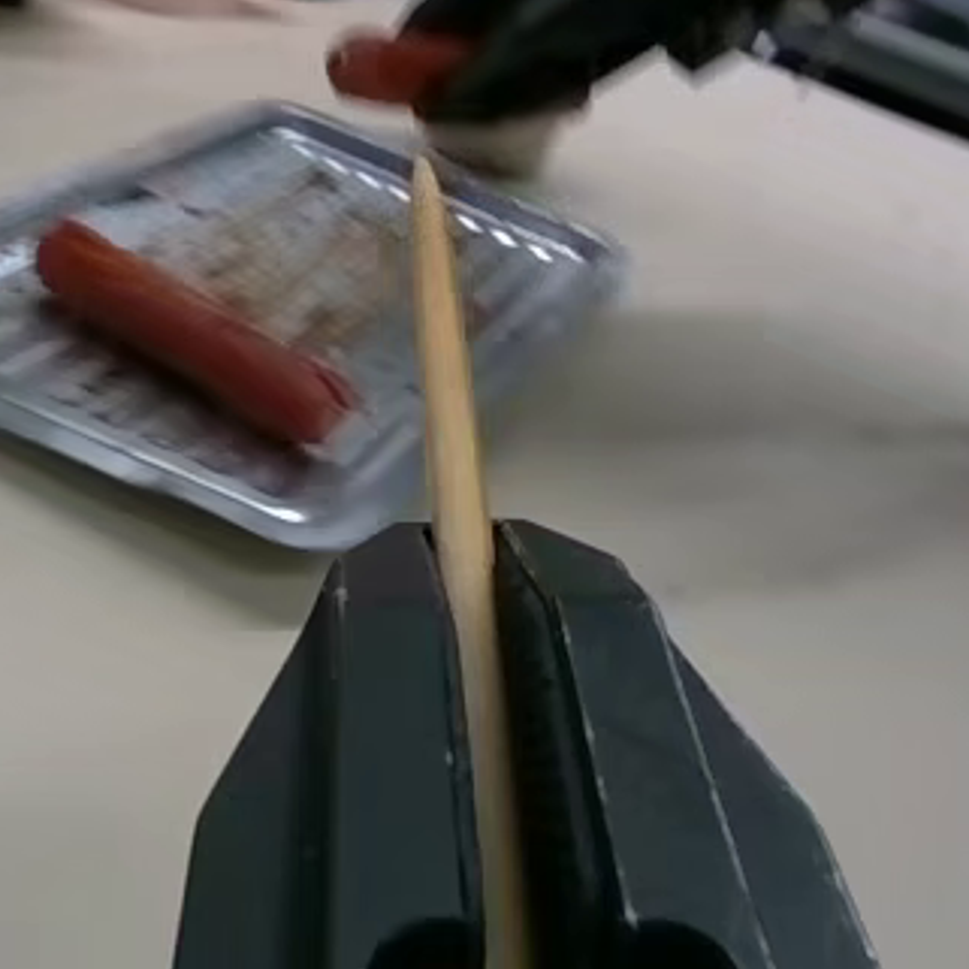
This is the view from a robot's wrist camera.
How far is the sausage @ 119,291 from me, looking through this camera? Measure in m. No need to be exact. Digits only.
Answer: 0.26
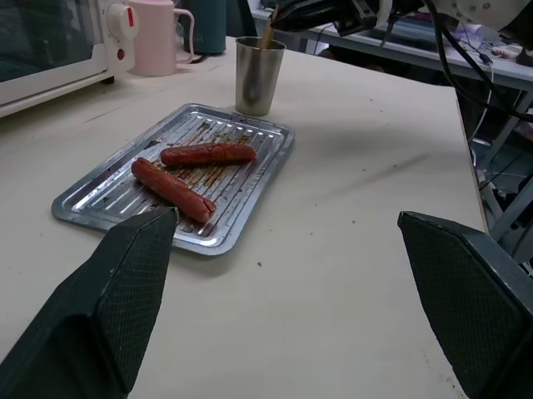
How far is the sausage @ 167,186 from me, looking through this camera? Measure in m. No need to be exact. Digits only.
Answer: 0.25
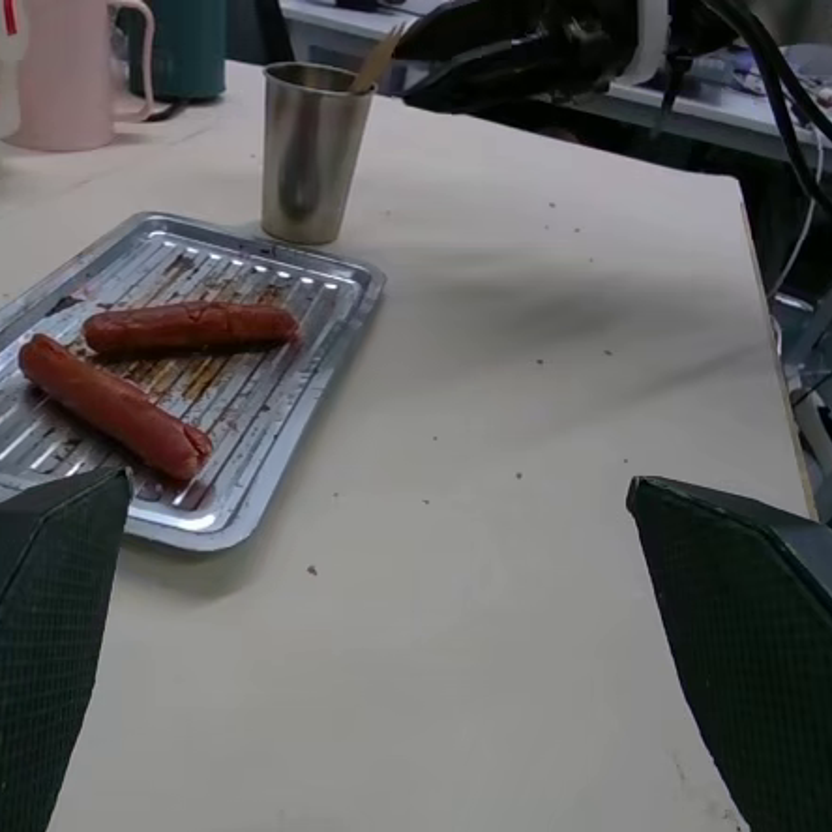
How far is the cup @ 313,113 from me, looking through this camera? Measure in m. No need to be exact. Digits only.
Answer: 0.39
